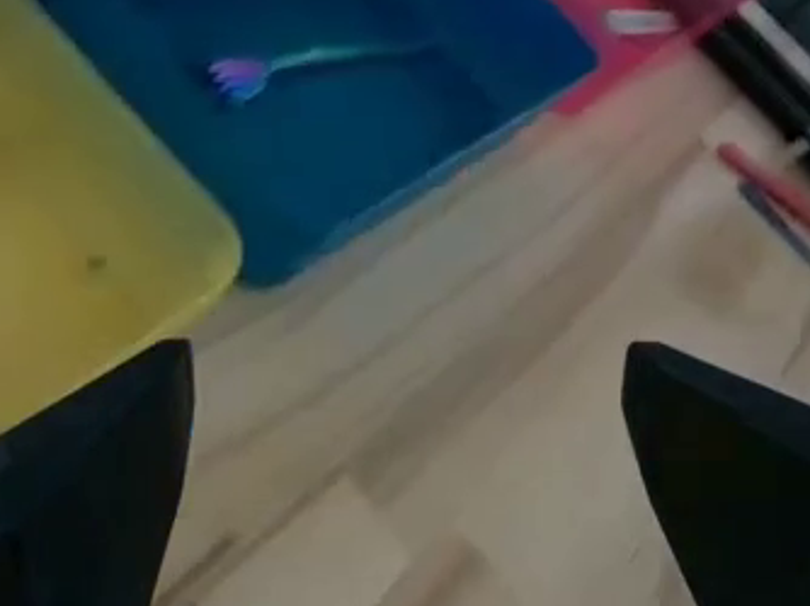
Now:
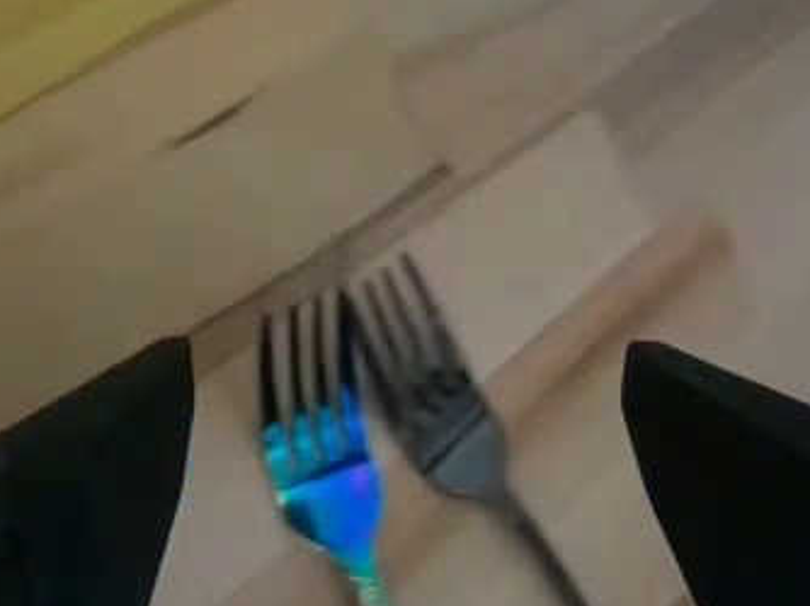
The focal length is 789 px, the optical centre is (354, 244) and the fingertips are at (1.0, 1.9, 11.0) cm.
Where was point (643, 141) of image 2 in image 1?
[390, 492]
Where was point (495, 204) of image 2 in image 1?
[277, 558]
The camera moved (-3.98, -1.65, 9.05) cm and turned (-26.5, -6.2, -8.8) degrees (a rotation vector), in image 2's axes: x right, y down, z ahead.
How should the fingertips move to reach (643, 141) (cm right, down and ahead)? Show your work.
Match in image 1: (390, 492)
Lens distortion: small
With the camera's turn undone = (390, 492) rotated by (26.5, 6.2, 8.8) degrees = (465, 129)
Parallax in x = 465 − 643 = -178 px
Pixels from centre = 465 − 354 = 111 px
Depth = (focal length × move right − pixels from centre × move ahead) ÷ parallax = (789 × (-3.98) − 111 × 9.05) ÷ (-178) = (-3140.22 − 1004.55) ÷ (-178) = -4144.77 ÷ (-178) = 23.3 cm
Right of the camera = (x − centre x) × depth ÷ focal length = (643 − 354) × 23.3 ÷ 789 = 8.5 cm
Down from the camera = (y − centre y) × depth ÷ focal length = (141 − 244) × 23.3 ÷ 789 = -3.0 cm
From the fingertips = (right, down, depth) − fingertips = (8.5, -3.0, 23.3) − (1.0, 1.9, 11.0) = (7.5, -4.9, 12.3) cm
Between the fingers? no
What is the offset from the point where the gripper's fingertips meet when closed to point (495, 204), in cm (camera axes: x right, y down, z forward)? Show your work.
Match in image 1: (277, 558)
Lens distortion: small
With the camera's turn undone = (277, 558) rotated by (26.5, 6.2, 8.8) degrees = (349, 170)
Parallax in x = 349 − 495 = -146 px
Pixels from centre = 349 − 354 = -5 px
Depth = (focal length × move right − pixels from centre × move ahead) ÷ parallax = (789 × (-3.98) − (-5) × 9.05) ÷ (-146) = (-3140.22 − (-45.25)) ÷ (-146) = -3094.97 ÷ (-146) = 21.2 cm
Right of the camera = (x − centre x) × depth ÷ focal length = (495 − 354) × 21.2 ÷ 789 = 3.8 cm
Down from the camera = (y − centre y) × depth ÷ focal length = (204 − 244) × 21.2 ÷ 789 = -1.1 cm
From the fingertips = (right, down, depth) − fingertips = (3.8, -1.1, 21.2) − (1.0, 1.9, 11.0) = (2.8, -3.0, 10.2) cm
Between the fingers? no
